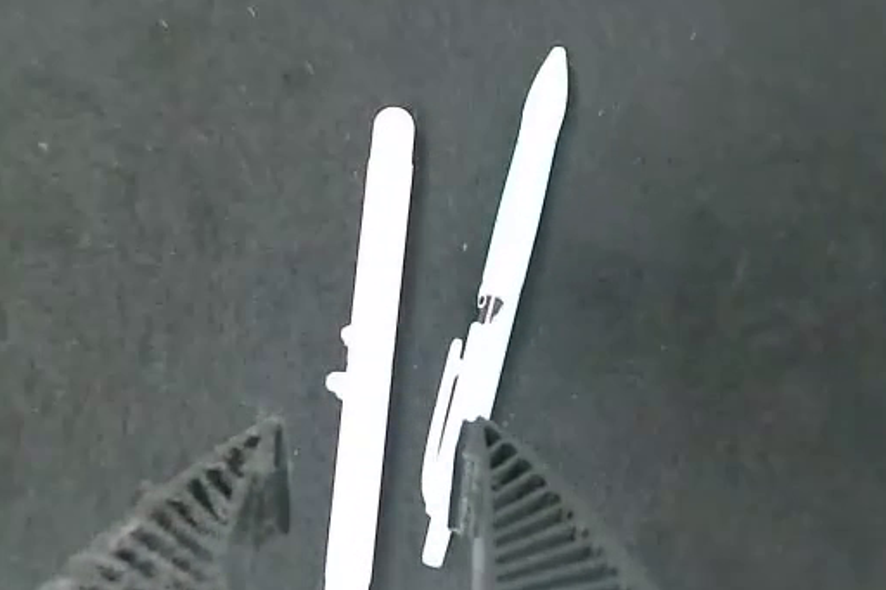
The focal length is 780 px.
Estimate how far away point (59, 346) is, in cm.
22.1
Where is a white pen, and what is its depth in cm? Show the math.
Position in the image: (469, 381)
Endpoints: (423, 560), (557, 46)
Size in the image = sqrt((557 - 423)^2 + (560 - 46)^2) = 531 px
Real size: about 15.1 cm
Distance from the camera = focal length * real size / size in the image = 780 * 15.1 / 531 = 22.2 cm
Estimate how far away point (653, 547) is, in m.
0.214
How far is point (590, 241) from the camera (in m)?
0.223
